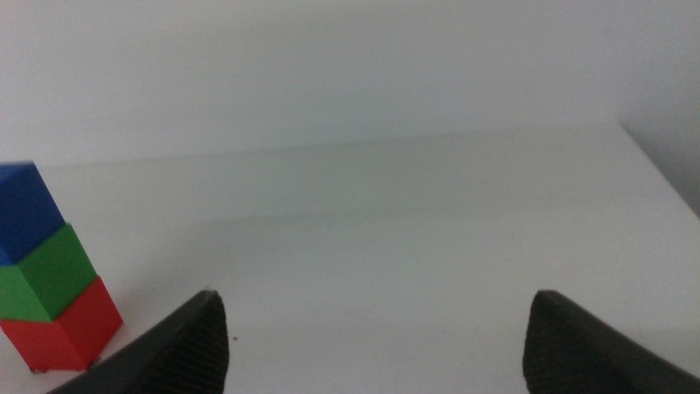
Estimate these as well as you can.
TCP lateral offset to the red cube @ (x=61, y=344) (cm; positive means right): -21
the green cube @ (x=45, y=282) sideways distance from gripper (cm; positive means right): -21
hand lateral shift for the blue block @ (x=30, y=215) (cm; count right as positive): -22
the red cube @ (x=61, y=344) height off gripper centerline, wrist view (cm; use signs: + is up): -15
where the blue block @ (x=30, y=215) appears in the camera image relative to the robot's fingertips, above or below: above
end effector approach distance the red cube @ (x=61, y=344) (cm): 19
